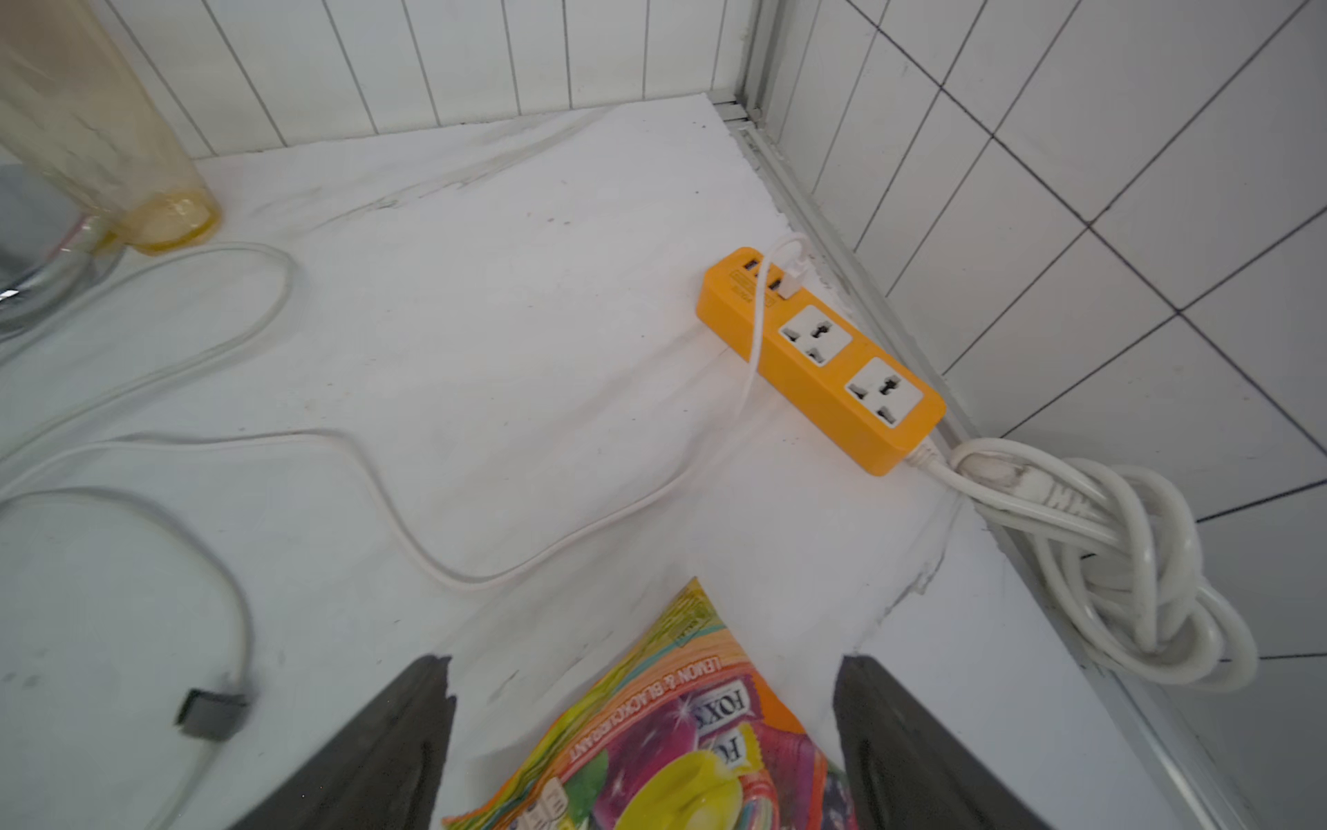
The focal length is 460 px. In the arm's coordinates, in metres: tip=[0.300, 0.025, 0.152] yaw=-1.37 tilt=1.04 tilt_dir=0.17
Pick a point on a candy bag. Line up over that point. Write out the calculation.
Candy bag: pixel (690, 733)
Spot straight below the gripper: (636, 707)
Gap right in the image: about 0.021 m
Gap up in the image: about -0.007 m
Image right, in the arm's axes = (cos(yaw), sin(yaw)) = (cos(-1.37), sin(-1.37)) = (0.199, -0.980)
Image up, in the arm's axes = (-sin(yaw), cos(yaw)) = (0.980, 0.199)
Move = gap right * image right + gap up * image up = 0.021 * (0.199, -0.980) + (-0.007) * (0.980, 0.199) = (-0.003, -0.022) m
Goal = tip + move = (0.300, 0.025) + (-0.003, -0.022) = (0.297, 0.003) m
Length of the move = sqrt((-0.003)^2 + (-0.022)^2) = 0.022 m
Lined up before the move (within 0.02 m)? 0.022 >= 0.02, so no
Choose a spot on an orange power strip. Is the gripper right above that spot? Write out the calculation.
Orange power strip: pixel (819, 360)
Spot straight below the gripper: (636, 707)
Gap right in the image: about 0.104 m
Gap up in the image: about 0.165 m
Image right, in the arm's axes = (cos(yaw), sin(yaw)) = (cos(-1.37), sin(-1.37)) = (0.199, -0.980)
Image up, in the arm's axes = (-sin(yaw), cos(yaw)) = (0.980, 0.199)
Move = gap right * image right + gap up * image up = 0.104 * (0.199, -0.980) + 0.165 * (0.980, 0.199) = (0.182, -0.069) m
Goal = tip + move = (0.300, 0.025) + (0.182, -0.069) = (0.482, -0.044) m
Length of the move = sqrt(0.182^2 + (-0.069)^2) = 0.195 m
Lined up (within 0.02 m)? 0.195 >= 0.02, so no
